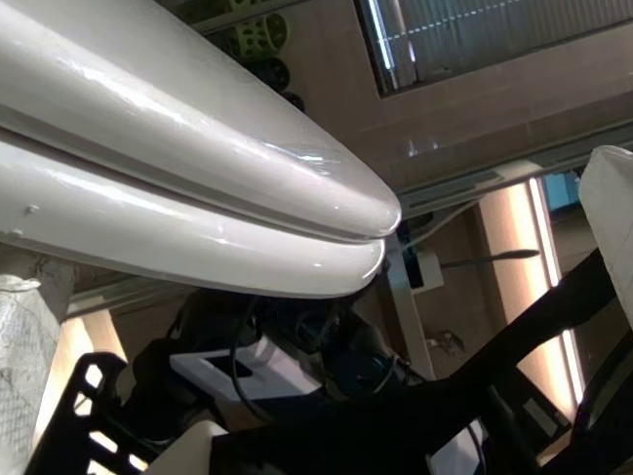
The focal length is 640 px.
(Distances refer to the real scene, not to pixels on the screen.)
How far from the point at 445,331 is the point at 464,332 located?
48 millimetres

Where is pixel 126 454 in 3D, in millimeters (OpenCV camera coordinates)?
(-180, 204, 596)

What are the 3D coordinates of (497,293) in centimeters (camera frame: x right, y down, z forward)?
(44.4, 13.7, 160.4)

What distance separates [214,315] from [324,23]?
132.7cm

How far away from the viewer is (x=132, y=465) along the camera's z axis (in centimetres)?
58.8

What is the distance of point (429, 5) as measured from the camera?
5.727ft

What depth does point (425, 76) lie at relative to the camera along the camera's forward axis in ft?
5.84

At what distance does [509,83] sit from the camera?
5.793ft

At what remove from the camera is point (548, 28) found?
68.80 inches

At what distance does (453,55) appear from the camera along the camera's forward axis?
5.801 ft

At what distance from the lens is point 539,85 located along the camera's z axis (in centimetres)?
176.5

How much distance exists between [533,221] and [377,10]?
711mm

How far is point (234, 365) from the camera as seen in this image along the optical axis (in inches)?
22.61

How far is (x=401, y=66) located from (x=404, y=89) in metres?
0.06

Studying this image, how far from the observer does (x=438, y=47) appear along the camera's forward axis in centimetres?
176.5

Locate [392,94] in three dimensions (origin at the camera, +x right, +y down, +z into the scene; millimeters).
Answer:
(209, -401, 1780)

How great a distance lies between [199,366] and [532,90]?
147.3cm

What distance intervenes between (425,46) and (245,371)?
4.587 feet
